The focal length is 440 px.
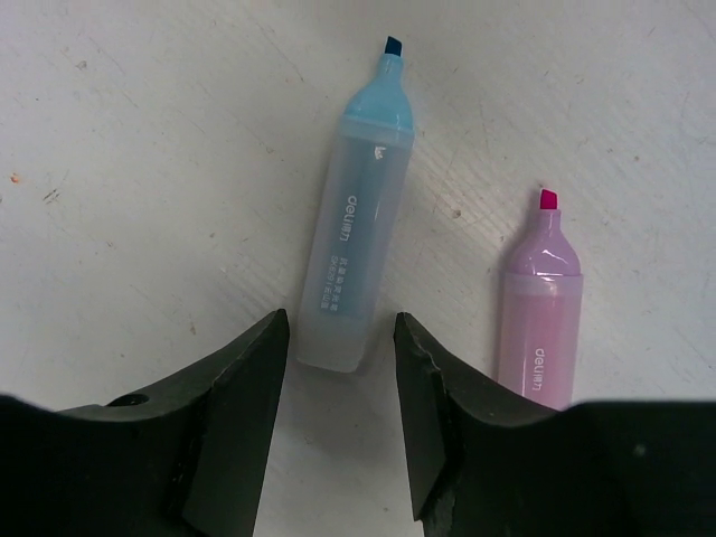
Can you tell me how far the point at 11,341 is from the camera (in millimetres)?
159

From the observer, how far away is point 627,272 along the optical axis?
144 millimetres

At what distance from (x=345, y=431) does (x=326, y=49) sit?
13.0cm

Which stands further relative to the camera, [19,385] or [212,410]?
[19,385]

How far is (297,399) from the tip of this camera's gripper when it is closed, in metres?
0.033

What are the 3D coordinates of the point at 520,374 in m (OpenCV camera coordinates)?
(0.053, 0.032, 0.141)

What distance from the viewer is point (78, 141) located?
0.147 meters

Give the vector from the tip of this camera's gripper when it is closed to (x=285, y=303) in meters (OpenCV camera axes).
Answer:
(-0.019, -0.007, 0.002)

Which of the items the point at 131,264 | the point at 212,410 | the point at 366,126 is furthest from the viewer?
the point at 131,264

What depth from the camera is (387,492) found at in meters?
0.161

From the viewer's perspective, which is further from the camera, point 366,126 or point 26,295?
point 26,295

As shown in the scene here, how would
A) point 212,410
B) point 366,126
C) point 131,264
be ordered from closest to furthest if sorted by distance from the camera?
point 212,410, point 366,126, point 131,264

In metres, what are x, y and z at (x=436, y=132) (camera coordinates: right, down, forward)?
(0.025, -0.046, 0.140)

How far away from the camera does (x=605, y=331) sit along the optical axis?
14.8cm

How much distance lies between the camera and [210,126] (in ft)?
0.472

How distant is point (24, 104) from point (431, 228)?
0.143 m

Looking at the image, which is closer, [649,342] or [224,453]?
[224,453]

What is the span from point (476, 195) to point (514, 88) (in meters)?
0.035

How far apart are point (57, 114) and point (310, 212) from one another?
3.60 inches

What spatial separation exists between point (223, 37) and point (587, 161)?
124 mm

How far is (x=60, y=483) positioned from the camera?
0.138ft

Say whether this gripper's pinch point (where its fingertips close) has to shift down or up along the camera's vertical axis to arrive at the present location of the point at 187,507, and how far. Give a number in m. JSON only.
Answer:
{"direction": "down", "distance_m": 0.020}

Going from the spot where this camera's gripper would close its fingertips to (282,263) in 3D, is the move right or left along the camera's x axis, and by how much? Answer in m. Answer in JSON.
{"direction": "left", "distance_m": 0.020}

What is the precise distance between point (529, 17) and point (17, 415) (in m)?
0.157

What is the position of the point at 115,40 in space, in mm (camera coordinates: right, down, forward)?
(-79, -76, 141)

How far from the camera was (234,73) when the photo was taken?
141mm

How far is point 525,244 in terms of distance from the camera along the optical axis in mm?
137
